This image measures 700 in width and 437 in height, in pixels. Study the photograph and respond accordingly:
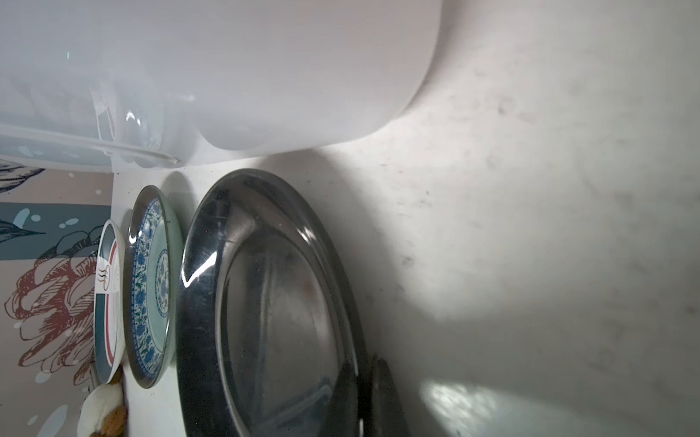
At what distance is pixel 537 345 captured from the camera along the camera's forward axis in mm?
67

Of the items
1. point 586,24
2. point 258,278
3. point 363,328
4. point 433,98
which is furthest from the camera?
point 258,278

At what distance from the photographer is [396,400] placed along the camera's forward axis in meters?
0.075

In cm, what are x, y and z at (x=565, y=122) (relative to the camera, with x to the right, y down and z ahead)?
(4.7, -2.0, 6.1)

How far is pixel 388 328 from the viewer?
0.097 m

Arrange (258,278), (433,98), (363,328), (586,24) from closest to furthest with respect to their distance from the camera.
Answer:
(586,24) < (433,98) < (363,328) < (258,278)

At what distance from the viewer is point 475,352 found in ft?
0.252

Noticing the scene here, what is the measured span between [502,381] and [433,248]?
3.5 centimetres

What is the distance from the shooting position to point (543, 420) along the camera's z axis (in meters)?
0.066

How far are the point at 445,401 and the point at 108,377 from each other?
0.436 metres

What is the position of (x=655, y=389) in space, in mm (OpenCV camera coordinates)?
(58, 30, 53)

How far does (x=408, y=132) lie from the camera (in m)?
0.088

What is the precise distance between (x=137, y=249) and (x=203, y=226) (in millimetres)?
187

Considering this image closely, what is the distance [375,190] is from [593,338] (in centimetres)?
6.6

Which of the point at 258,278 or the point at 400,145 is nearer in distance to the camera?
the point at 400,145

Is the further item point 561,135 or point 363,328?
point 363,328

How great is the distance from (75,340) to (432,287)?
2.354ft

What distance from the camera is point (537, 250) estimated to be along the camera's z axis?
0.216 feet

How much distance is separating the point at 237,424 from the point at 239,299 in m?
0.057

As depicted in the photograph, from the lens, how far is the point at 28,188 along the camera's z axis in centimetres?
48.6

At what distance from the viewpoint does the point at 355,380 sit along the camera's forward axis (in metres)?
0.083

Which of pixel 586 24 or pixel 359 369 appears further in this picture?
pixel 359 369

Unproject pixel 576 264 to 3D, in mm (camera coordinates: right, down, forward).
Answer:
(49, 9, 61)
